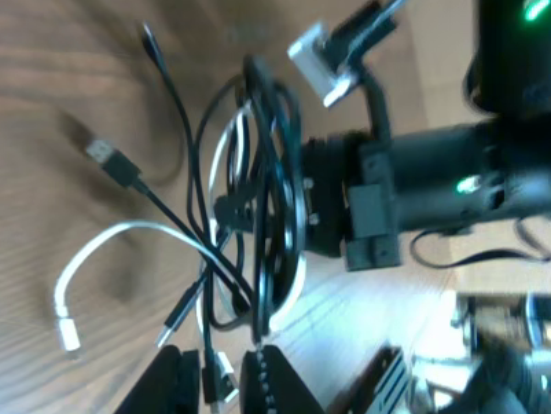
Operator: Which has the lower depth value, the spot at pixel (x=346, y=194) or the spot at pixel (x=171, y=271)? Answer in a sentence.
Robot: The spot at pixel (x=346, y=194) sits closer.
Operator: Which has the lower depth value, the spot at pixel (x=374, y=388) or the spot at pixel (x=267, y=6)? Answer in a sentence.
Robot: The spot at pixel (x=267, y=6) sits closer.
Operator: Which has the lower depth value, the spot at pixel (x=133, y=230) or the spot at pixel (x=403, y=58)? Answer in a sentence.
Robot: The spot at pixel (x=133, y=230) sits closer.
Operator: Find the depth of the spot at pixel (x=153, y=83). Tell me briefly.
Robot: Roughly 33.9 cm.
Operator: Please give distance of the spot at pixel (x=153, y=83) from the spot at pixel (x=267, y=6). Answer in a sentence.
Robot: It's about 20.2 cm.
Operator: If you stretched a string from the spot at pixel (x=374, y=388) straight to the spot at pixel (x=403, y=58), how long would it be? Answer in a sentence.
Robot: I'd say 55.8 cm.
